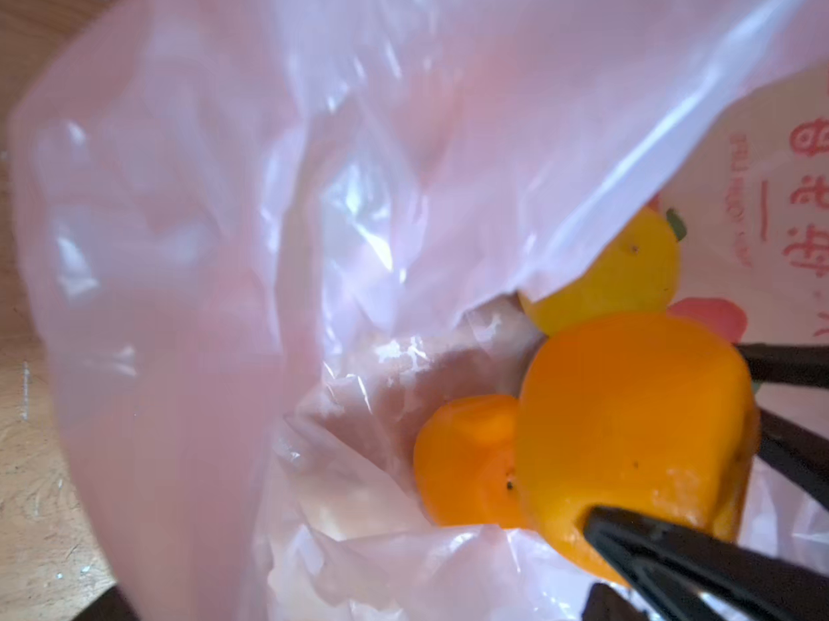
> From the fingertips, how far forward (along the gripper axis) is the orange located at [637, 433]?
4.3 centimeters
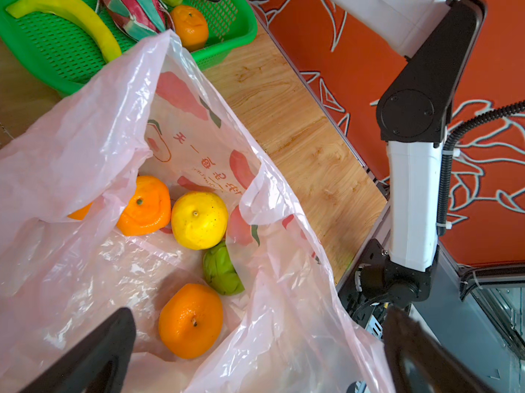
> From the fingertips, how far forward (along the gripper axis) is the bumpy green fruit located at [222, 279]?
16.9 centimeters
